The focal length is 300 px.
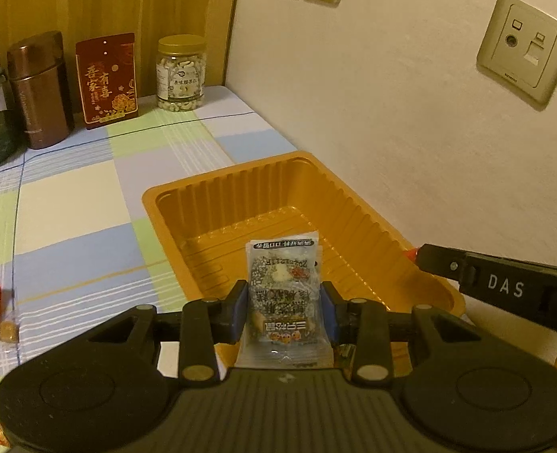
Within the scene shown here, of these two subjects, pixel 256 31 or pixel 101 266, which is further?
pixel 256 31

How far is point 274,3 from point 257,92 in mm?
184

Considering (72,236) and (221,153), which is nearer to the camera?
(72,236)

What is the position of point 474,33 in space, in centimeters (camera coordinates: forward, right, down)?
(19.9, 19.1, -18.6)

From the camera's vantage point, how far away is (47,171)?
35.9 cm

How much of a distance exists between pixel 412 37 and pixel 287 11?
0.801 feet

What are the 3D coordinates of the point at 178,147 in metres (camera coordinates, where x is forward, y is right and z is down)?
(0.444, -0.159, -0.123)

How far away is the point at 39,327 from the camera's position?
0.213 m

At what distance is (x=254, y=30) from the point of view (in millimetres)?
491

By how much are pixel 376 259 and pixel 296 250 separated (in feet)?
0.585

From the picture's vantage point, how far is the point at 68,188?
0.346m

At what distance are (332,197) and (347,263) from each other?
0.078m

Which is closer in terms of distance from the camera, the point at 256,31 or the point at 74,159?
the point at 74,159

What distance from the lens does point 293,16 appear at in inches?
15.65

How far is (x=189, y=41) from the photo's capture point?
456mm

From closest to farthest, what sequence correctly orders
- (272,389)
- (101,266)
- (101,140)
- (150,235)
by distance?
(272,389)
(101,266)
(150,235)
(101,140)

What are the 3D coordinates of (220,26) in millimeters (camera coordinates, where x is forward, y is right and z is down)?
(528, -127, -425)

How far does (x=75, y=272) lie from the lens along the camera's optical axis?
0.266 meters

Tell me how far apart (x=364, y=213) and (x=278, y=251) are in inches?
7.12

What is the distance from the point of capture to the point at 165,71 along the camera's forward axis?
464mm

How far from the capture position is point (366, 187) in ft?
1.304

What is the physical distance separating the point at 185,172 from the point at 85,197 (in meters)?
0.148

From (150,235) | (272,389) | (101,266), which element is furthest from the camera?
(150,235)
